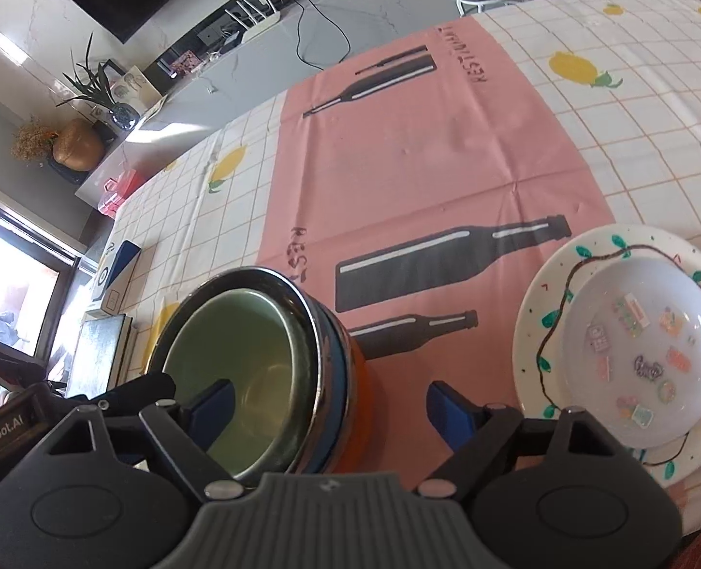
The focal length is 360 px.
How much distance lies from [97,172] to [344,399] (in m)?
2.25

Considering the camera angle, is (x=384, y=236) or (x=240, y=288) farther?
(x=384, y=236)

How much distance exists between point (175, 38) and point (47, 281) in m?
1.84

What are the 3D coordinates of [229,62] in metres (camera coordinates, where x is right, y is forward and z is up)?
(-0.487, 1.251, 0.938)

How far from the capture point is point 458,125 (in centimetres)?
28.8

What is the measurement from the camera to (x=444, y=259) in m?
0.24

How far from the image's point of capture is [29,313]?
5.947 feet

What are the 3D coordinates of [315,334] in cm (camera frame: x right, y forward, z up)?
(-1.4, 14.5, -2.0)

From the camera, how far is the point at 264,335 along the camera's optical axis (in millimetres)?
189

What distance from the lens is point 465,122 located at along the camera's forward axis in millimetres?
286

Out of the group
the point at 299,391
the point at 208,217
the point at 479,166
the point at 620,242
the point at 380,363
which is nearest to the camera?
the point at 299,391

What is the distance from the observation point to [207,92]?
1369mm

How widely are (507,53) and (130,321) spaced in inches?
20.99

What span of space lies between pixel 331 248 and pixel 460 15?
122.9 cm

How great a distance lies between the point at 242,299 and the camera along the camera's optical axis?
17.6 centimetres

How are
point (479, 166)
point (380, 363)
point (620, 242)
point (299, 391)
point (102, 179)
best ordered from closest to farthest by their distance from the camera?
1. point (299, 391)
2. point (620, 242)
3. point (380, 363)
4. point (479, 166)
5. point (102, 179)

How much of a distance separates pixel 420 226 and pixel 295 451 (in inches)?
7.21

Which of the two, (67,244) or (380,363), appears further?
(67,244)

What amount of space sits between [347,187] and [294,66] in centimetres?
129.4

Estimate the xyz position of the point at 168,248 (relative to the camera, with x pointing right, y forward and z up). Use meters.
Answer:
(-0.240, 0.437, 0.049)

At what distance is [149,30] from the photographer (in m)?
1.23

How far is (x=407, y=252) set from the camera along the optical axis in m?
0.26

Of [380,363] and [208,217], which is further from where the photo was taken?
[208,217]
